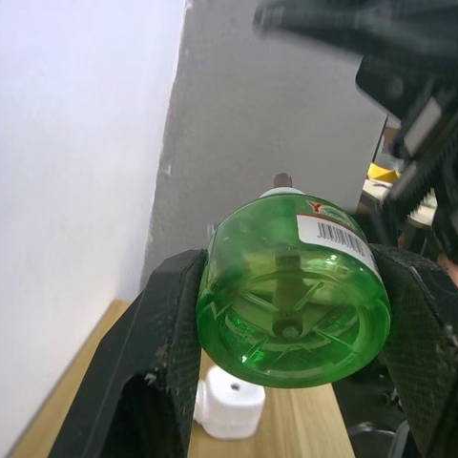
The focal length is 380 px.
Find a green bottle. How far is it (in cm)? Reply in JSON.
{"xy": [292, 305], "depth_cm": 7.9}
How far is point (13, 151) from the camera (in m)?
0.248
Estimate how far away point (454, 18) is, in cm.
8.0
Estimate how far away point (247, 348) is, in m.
0.084
